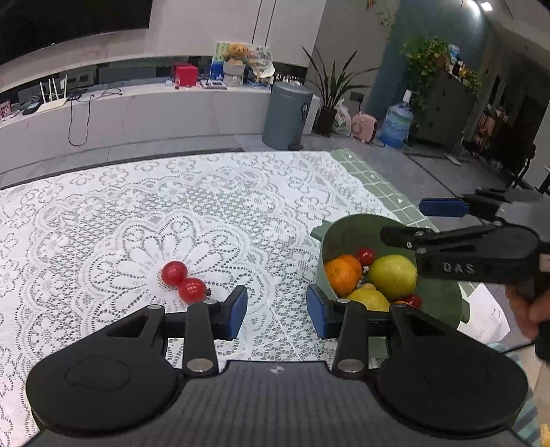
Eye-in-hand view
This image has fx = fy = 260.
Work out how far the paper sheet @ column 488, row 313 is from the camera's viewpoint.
34.6 centimeters
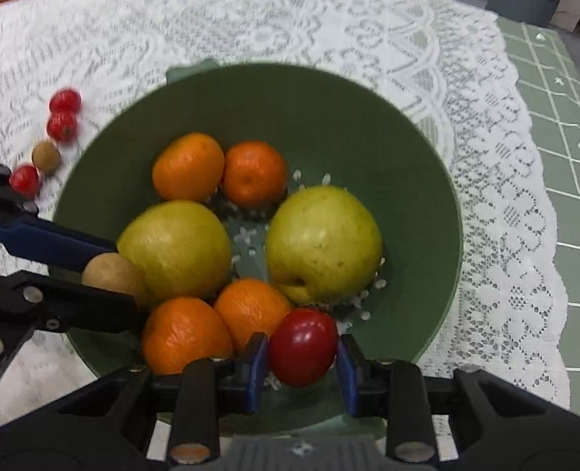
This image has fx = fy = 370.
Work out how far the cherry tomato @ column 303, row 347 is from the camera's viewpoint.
13.5 centimeters
